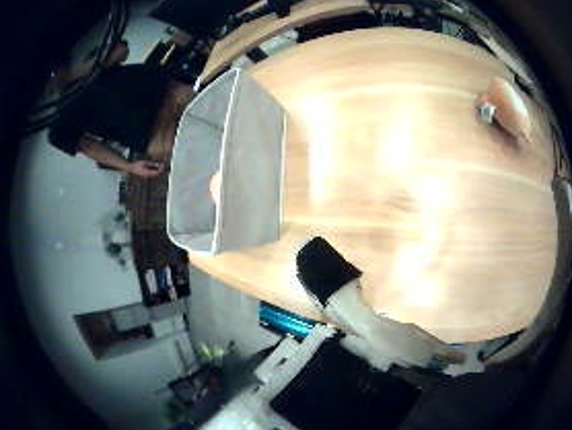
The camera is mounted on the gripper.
- the container at (x=231, y=163) depth (from camera): 21.8 cm
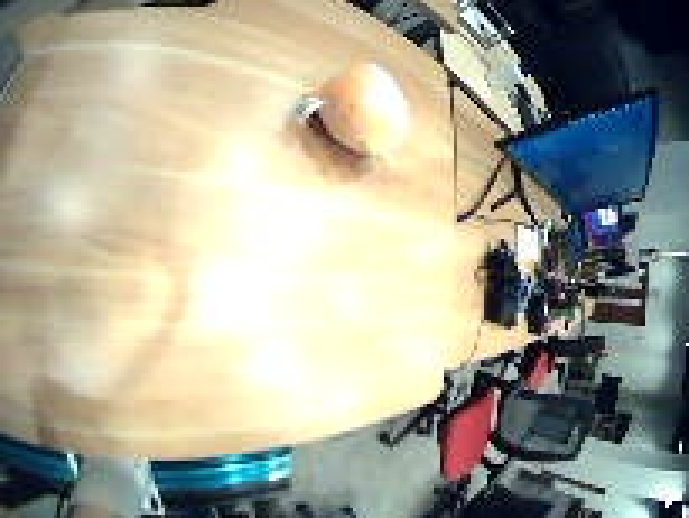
- pixel (x=438, y=327) depth (from camera): 44.6 cm
